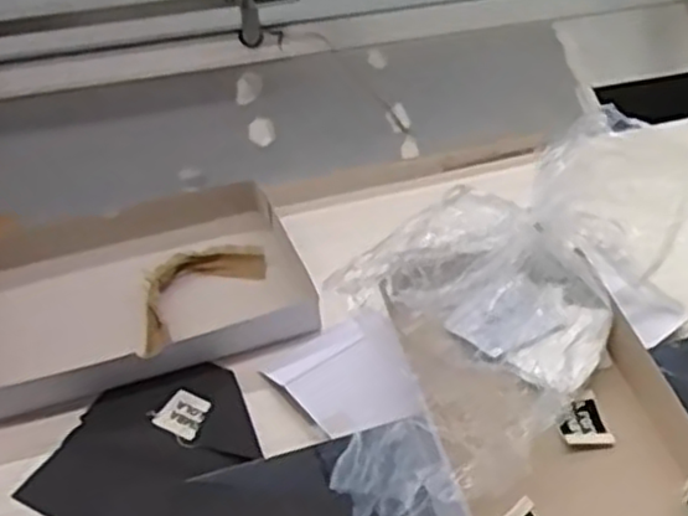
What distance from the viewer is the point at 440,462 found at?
1.713 ft

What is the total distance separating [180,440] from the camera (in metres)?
0.616

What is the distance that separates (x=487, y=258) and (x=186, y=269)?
0.275 metres

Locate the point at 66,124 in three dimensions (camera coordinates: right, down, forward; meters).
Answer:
(-0.353, -0.169, 1.074)

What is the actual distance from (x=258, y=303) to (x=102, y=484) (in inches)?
8.29

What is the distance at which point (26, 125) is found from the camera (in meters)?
1.056

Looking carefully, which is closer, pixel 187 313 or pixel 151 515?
pixel 151 515

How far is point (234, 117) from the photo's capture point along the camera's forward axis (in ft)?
3.651

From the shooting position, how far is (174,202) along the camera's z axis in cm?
78.3

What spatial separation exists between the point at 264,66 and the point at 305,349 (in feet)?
1.915

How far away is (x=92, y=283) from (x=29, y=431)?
158 millimetres

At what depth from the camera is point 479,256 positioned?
60.5cm

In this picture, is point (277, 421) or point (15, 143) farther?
point (15, 143)

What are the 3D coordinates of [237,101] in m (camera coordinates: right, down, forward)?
(-0.143, -0.211, 1.132)

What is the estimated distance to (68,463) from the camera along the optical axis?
23.54 inches

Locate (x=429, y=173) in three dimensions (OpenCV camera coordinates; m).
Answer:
(0.089, -0.088, 0.869)

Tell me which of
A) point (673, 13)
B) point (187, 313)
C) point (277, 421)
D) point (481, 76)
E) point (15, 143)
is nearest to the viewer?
point (277, 421)

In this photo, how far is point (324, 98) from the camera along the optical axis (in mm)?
1137

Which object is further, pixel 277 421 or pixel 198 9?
pixel 198 9

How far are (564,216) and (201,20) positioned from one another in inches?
25.19

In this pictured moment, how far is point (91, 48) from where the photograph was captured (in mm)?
1076

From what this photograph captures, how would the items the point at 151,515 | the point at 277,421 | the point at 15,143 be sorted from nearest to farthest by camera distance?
the point at 151,515, the point at 277,421, the point at 15,143

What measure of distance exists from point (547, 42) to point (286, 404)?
2.652 feet
